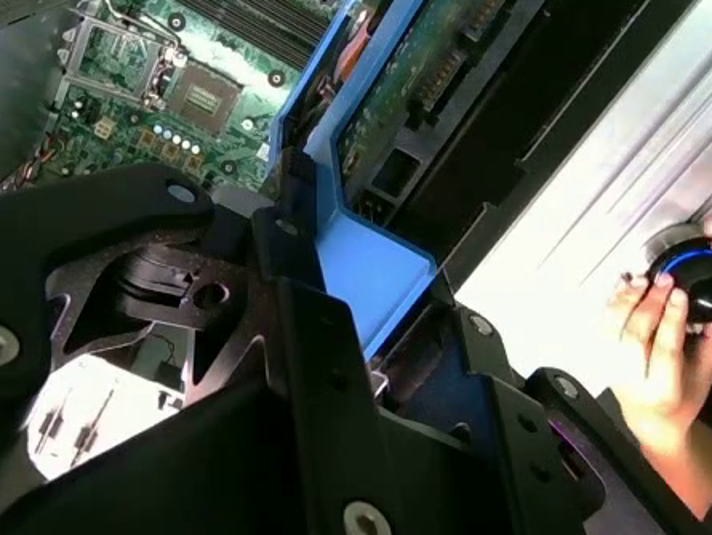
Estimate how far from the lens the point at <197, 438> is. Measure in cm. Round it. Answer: 7 cm
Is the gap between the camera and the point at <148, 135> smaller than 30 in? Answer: yes
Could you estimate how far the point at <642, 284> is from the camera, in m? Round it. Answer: 0.51 m
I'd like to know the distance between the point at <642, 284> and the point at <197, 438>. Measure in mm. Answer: 500 mm
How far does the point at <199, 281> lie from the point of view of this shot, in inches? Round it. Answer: 4 in
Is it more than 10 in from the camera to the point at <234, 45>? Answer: yes
